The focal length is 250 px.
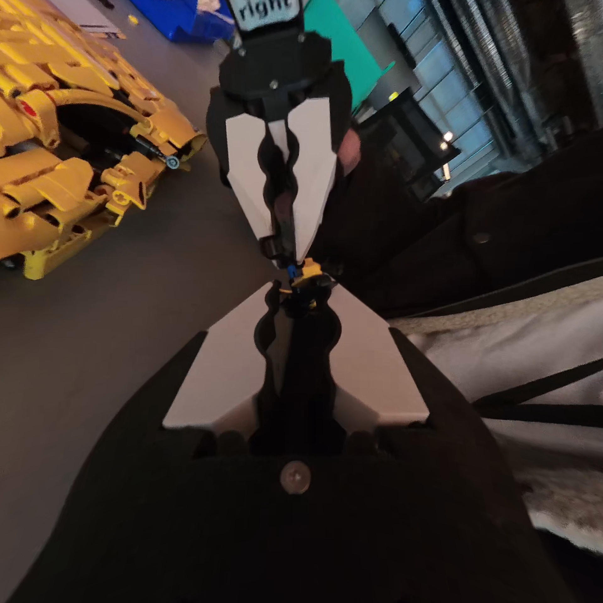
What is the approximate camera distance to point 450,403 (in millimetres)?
68

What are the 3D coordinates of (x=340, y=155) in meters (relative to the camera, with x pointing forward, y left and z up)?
(0.186, -0.029, 0.107)

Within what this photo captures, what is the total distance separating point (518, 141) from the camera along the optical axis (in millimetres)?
4734

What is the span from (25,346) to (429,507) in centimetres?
15.6

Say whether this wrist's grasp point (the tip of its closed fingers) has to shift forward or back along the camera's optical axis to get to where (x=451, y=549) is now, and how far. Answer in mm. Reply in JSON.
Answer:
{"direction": "back", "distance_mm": 111}

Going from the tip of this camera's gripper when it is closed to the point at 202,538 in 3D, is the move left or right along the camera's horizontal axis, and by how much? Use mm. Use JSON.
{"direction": "left", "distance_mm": 17}

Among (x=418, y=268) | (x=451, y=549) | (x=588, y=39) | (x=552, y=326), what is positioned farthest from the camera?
(x=588, y=39)

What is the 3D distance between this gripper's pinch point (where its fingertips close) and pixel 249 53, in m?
0.15

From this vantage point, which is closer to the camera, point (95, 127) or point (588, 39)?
point (95, 127)

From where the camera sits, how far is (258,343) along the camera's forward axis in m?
0.09

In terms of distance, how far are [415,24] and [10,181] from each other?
283.39 inches

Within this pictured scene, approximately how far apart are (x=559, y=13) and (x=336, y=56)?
4.42 meters

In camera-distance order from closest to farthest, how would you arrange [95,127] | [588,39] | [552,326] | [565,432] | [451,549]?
[451,549] → [95,127] → [565,432] → [552,326] → [588,39]

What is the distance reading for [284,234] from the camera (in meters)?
0.13

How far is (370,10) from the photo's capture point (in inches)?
186.26

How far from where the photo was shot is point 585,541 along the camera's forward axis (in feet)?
0.38

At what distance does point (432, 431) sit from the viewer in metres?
0.06

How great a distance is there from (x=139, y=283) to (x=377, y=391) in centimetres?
15.3

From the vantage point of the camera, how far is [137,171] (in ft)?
0.48

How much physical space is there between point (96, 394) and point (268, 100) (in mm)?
189

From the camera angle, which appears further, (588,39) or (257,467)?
(588,39)

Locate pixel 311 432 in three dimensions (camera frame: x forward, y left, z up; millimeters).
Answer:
(167, -7, -87)

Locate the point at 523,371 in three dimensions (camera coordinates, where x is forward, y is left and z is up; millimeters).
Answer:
(213, -186, -59)

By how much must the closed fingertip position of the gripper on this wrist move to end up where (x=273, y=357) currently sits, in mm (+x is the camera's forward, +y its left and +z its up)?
(49, 22, -59)

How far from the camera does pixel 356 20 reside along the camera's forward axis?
4866mm

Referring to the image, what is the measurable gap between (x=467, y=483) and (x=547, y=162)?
0.37m

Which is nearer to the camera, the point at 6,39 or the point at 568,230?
the point at 6,39
